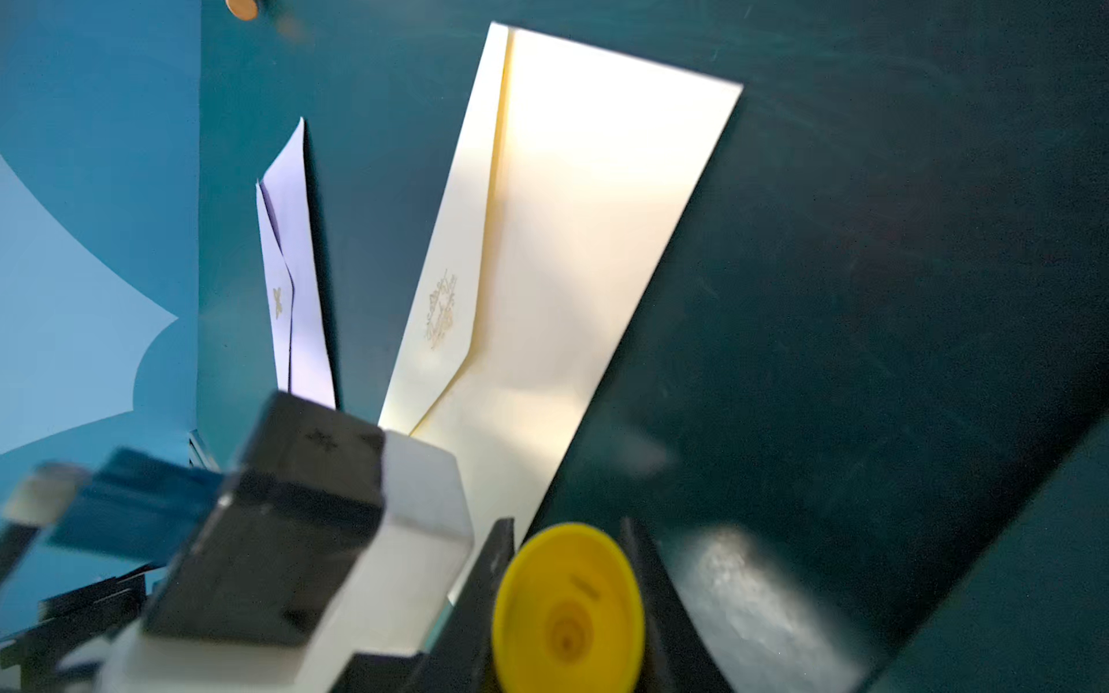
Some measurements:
What would a ruler say the cream envelope @ (591, 128) is, lengthwise? Roughly is fine. Tell me briefly.

Best guess, 187 mm.

Estimate the camera's range to the cream envelope @ (591, 128). Roughly is fine. Tell me briefly.

Its depth is about 133 mm.

Please report the distance between the lens and the yellow cap @ (595, 639). Roughly is fine. Tell me briefly.

Somewhere near 70 mm.

